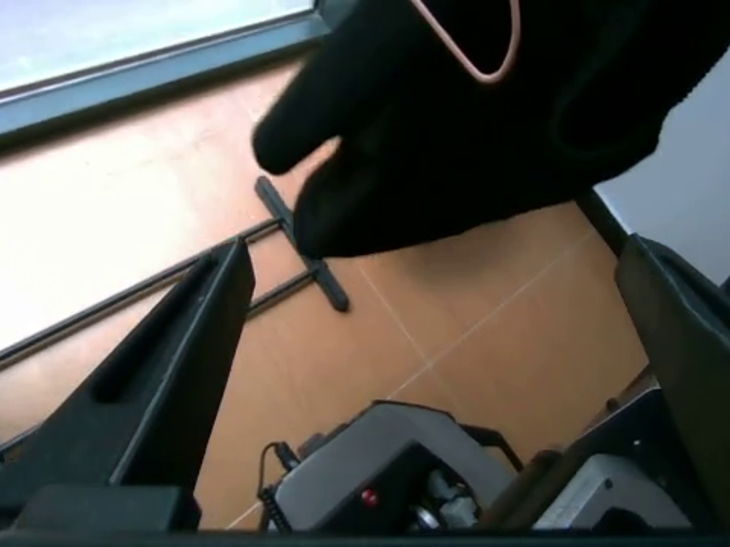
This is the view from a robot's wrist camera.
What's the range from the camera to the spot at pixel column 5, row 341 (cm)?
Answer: Approx. 108.7 cm
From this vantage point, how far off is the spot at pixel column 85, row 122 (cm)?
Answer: Approx. 128.9 cm
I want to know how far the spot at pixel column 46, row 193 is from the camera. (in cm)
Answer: Approx. 121.3 cm
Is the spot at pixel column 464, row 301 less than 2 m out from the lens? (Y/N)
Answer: Y
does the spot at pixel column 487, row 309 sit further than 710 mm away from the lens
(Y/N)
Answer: Y
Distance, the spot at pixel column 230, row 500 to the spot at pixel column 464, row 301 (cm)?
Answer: Approx. 77.3 cm
